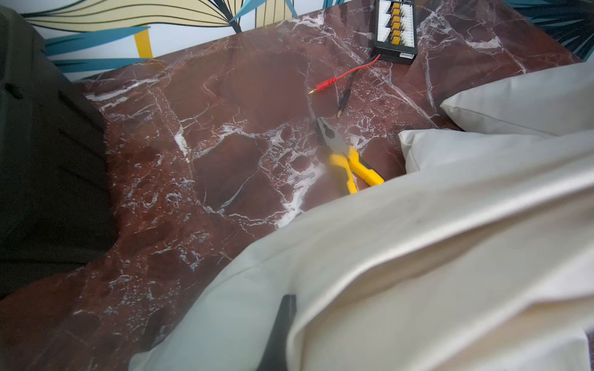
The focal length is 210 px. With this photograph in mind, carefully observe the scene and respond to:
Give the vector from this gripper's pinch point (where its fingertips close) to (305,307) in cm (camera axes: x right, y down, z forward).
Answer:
(0.4, -0.1, -0.5)

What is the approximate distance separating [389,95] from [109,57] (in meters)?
0.414

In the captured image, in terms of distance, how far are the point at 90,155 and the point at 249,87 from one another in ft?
0.665

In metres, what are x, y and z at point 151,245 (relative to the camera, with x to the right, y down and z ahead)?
(-0.153, 0.061, 0.220)

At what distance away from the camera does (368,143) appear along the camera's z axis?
0.278 m

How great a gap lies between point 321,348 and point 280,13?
457mm

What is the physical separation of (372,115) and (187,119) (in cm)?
25.6

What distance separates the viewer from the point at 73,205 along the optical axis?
0.174 metres

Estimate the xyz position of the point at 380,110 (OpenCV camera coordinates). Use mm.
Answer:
(121, -100, 300)

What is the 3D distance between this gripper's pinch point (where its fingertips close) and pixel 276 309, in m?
0.028

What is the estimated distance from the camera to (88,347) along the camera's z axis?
0.610ft

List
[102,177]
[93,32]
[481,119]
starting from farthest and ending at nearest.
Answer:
1. [93,32]
2. [481,119]
3. [102,177]

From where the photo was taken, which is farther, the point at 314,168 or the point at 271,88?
the point at 271,88

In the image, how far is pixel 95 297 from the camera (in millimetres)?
200

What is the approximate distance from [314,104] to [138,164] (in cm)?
23.8

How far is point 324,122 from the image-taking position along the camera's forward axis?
27.0cm

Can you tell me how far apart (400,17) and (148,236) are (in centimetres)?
48.2

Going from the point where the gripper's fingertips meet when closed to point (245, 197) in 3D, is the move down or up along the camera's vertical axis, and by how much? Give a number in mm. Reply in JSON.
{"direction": "up", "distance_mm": 37}

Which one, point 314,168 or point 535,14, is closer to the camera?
point 314,168

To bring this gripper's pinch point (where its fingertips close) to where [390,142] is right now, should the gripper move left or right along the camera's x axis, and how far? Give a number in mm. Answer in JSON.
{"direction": "right", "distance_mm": 127}

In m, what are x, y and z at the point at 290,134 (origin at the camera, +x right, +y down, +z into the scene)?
(-0.007, -0.063, 0.278)

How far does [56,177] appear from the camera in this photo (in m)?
0.165

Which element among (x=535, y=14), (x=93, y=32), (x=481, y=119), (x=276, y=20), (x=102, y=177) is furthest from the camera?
(x=535, y=14)

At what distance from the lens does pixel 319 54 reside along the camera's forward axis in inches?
13.29

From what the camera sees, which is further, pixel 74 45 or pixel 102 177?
pixel 74 45

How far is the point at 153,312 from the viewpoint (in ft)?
0.648

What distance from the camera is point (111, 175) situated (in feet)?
0.809
